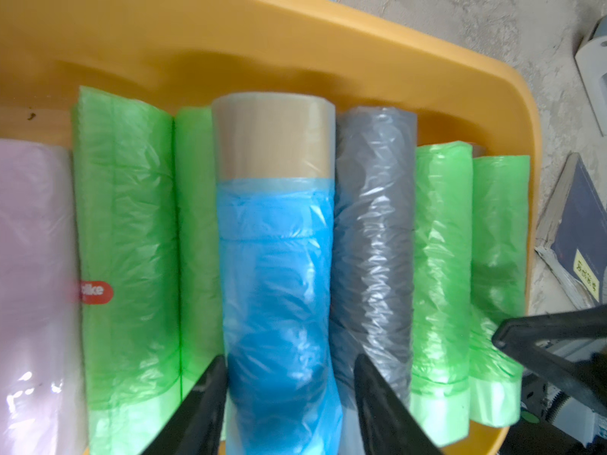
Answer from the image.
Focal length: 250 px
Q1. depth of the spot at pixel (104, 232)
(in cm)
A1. 9.7cm

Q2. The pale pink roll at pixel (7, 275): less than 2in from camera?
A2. no

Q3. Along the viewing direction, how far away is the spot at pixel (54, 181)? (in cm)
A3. 9.4cm

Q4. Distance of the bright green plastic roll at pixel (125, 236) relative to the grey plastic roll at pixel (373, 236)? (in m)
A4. 0.101m

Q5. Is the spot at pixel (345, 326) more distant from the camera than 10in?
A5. no

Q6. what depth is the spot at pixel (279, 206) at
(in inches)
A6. 3.2in

